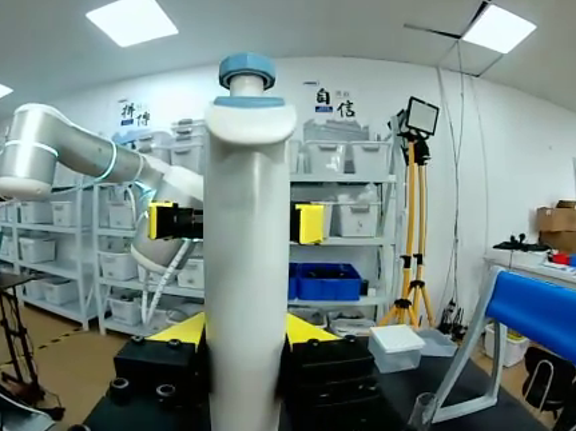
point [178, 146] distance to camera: 1906 millimetres
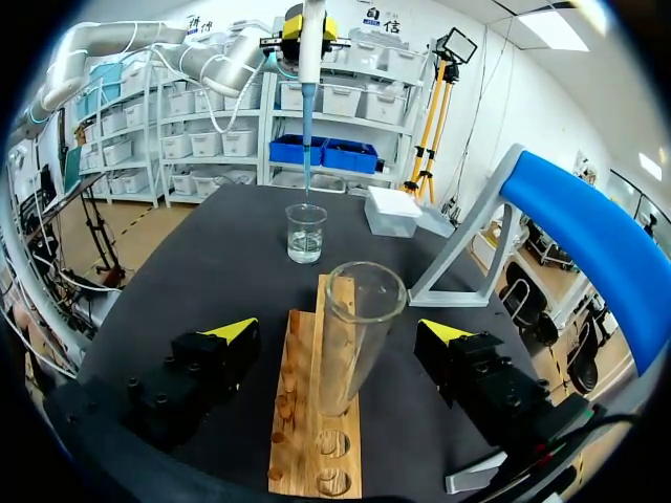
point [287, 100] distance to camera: 1342 millimetres
